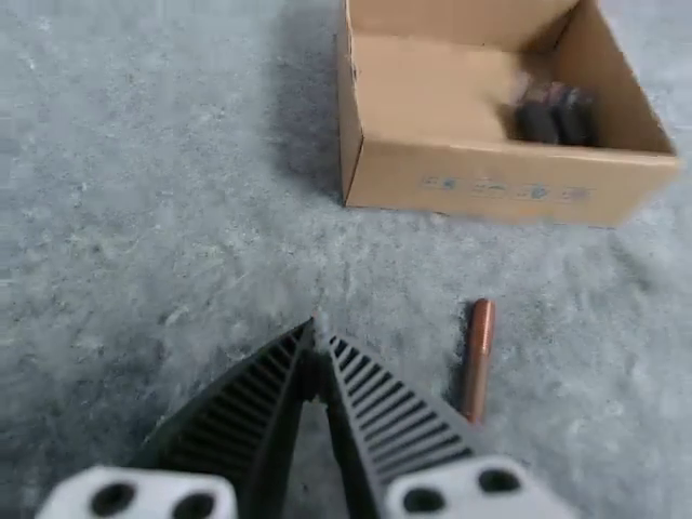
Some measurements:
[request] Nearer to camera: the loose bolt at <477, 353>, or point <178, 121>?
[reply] loose bolt at <477, 353>
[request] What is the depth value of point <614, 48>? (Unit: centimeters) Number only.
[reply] 27.8
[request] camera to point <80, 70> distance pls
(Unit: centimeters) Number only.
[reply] 26.9
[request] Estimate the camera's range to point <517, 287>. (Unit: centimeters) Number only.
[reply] 23.5
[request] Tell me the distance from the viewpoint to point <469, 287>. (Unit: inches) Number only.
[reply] 9.1
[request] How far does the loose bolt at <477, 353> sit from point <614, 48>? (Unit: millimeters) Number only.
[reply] 201
